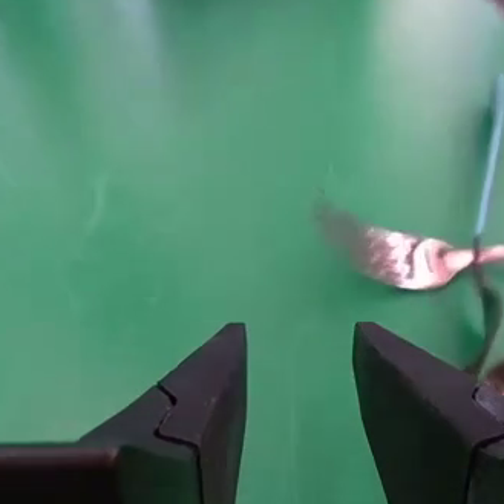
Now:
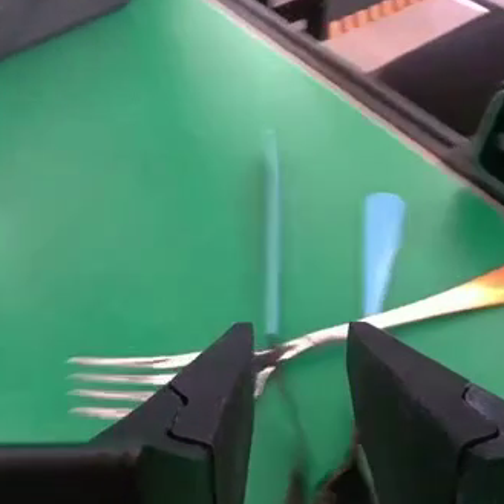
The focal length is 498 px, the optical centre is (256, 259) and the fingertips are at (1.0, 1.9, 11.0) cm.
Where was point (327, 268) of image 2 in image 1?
out of view
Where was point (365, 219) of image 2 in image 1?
out of view
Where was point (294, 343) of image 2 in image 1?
[490, 251]
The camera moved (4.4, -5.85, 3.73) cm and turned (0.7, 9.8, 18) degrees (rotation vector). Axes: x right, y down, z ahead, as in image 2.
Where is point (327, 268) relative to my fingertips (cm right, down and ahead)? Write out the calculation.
Match in image 1: out of view, so can't triangulate
Depth by eye ≈ 20.9 cm
Right of the camera = (x - centre x) × depth / focal length = (327 - 256) × 20.9 / 498 = 3.0 cm
Down from the camera = (y - centre y) × depth / focal length = (268 - 259) × 20.9 / 498 = 0.4 cm
Offset = (right, down, depth) - fingertips = (3.0, 0.4, 20.9) - (1.0, 1.9, 11.0) = (2.0, -1.5, 9.9) cm
Between the fingers? no
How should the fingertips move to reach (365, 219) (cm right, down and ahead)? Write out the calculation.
Match in image 1: out of view, so can't triangulate
Depth by eye ≈ 22.3 cm
Right of the camera = (x - centre x) × depth / focal length = (365 - 256) × 22.3 / 498 = 4.9 cm
Down from the camera = (y - centre y) × depth / focal length = (219 - 259) × 22.3 / 498 = -1.8 cm
Offset = (right, down, depth) - fingertips = (4.9, -1.8, 22.3) - (1.0, 1.9, 11.0) = (3.9, -3.7, 11.3) cm
Between the fingers? no
